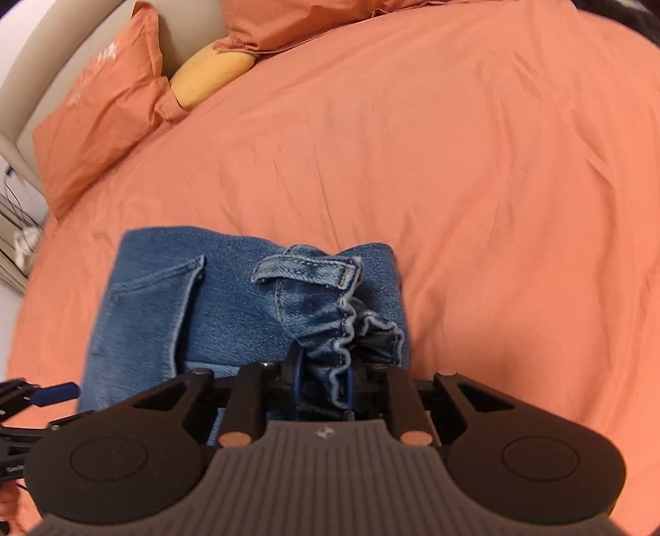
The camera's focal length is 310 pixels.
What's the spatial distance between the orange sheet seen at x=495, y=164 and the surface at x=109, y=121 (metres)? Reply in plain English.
Straight-line distance, the orange sheet seen at x=495, y=164 to the surface at x=109, y=121: 0.724 metres.
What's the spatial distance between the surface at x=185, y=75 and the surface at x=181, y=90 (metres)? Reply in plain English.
Straight-line distance, the surface at x=185, y=75 to the surface at x=181, y=90: 0.052 metres.
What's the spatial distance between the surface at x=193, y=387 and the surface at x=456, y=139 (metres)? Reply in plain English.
Straight-line distance, the surface at x=193, y=387 to the surface at x=456, y=139: 0.264 metres.
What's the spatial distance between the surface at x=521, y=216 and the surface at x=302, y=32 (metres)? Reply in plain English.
Straight-line distance, the surface at x=521, y=216 to the surface at x=302, y=32: 0.504 metres.
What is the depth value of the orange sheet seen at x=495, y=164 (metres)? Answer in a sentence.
Seen from the camera, the orange sheet seen at x=495, y=164 lies at a depth of 0.206 metres.
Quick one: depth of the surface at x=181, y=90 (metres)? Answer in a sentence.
From the lens, the surface at x=181, y=90 is about 0.487 metres away.
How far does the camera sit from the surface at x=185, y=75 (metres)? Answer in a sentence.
Along the camera's viewing axis, the surface at x=185, y=75 is 0.495 metres out.
